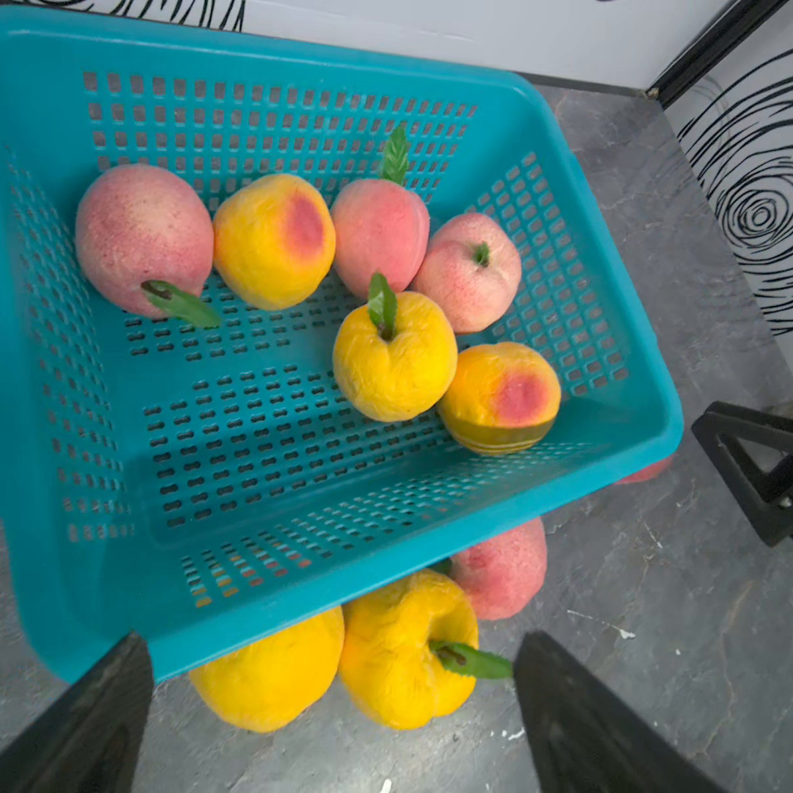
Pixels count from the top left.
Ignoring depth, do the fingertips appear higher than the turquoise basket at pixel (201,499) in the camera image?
no
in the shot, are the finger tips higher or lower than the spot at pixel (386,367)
lower
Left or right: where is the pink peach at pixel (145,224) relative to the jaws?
left
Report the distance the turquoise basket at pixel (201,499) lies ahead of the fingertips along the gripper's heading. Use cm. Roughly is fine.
15 cm
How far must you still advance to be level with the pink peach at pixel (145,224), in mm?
169 mm
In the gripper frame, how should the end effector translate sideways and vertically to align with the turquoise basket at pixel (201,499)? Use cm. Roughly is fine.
left 8 cm, down 8 cm
